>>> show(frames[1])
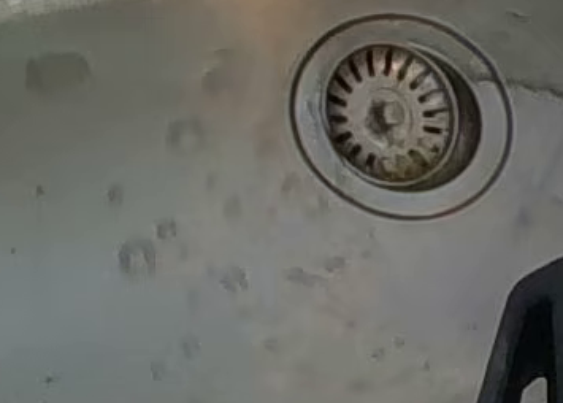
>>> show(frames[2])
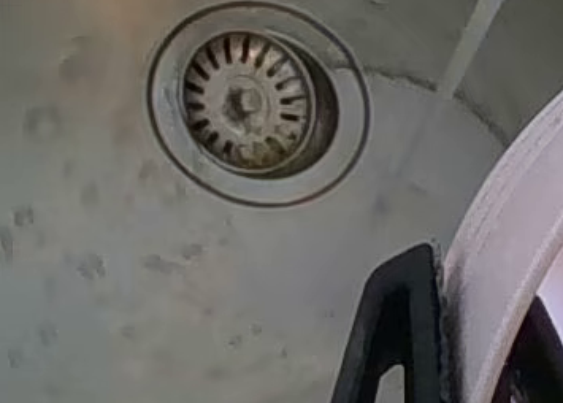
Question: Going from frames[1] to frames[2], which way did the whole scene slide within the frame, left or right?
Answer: Left

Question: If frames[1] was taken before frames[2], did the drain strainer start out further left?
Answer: No

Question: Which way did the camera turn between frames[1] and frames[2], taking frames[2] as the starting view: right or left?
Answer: Left

